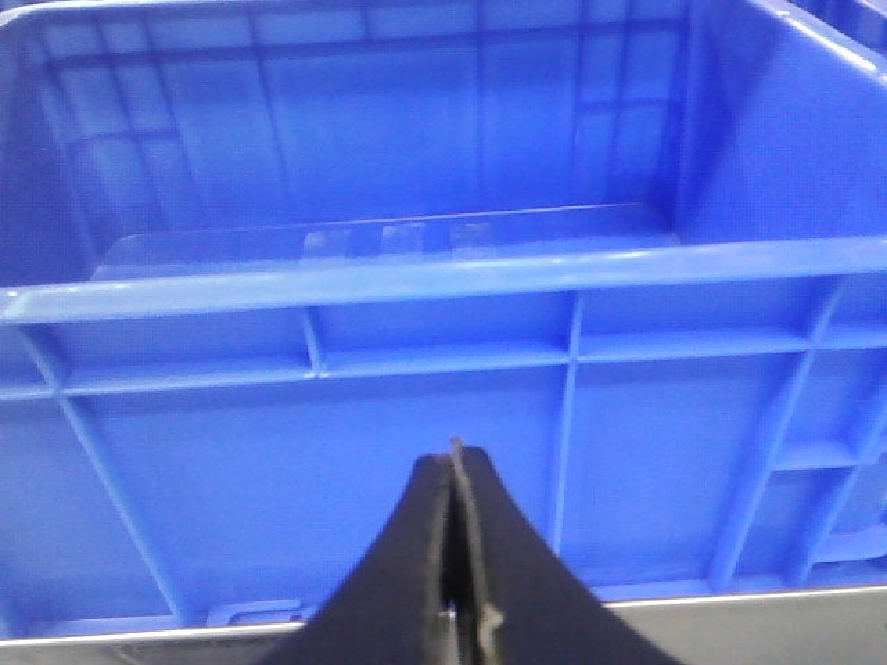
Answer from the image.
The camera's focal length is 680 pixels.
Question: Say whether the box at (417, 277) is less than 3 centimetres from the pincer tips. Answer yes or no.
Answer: No

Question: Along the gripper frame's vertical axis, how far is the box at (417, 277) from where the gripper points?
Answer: 2.3 centimetres up

